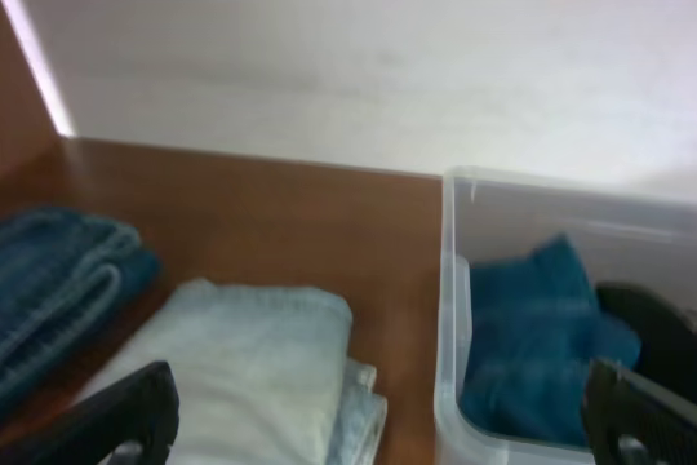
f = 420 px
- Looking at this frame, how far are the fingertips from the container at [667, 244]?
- That's about 422 millimetres.
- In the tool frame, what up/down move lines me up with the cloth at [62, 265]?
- For the arm to point straight at the cloth at [62, 265], its up/down shift in the gripper's frame is 108 millimetres down.
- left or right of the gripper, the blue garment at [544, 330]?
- I'm going with right.
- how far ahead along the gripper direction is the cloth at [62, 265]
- Around 235 millimetres to go.
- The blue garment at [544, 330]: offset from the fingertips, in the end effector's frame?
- The gripper should go 127 millimetres right, 141 millimetres down and 193 millimetres forward.
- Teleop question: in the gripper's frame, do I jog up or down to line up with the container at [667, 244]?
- In the end effector's frame, the vertical direction toward the container at [667, 244] is down.
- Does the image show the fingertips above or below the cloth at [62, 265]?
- The fingertips appear below the cloth at [62, 265] in the image.
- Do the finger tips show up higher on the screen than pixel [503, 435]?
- Yes.
